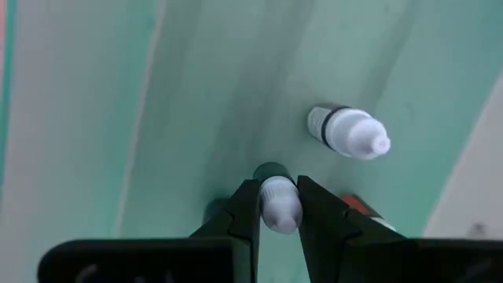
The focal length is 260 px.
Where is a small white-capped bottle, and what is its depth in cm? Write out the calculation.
Location: (343, 126)
Opposite edges: (342, 155), (354, 109)
Size in pixels = sqrt((354 - 342)**2 + (155 - 109)**2) = 48 px
True size ~ 1.7 cm
Distance = focal length * true size / size in pixels = 260 * 1.7 / 48 = 9.2 cm
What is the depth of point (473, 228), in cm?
15.8
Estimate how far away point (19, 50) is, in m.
0.102
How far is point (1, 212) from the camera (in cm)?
11.7
